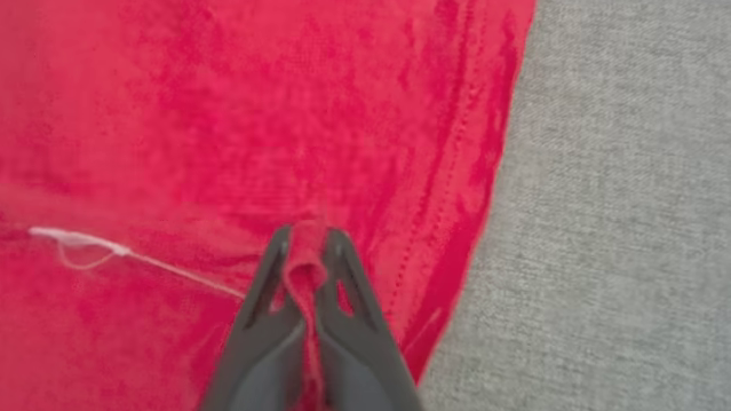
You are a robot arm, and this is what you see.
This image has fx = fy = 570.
the point at (561, 111) z distance from camera:
15.8 cm
which nearer the point at (708, 100) vs the point at (270, 353):
the point at (270, 353)
the point at (613, 125) camera range:
15.7 cm
estimated 3D distance, the point at (613, 125) to the point at (481, 269):
5.3 cm
the point at (128, 136) range from camera:
15.2 cm
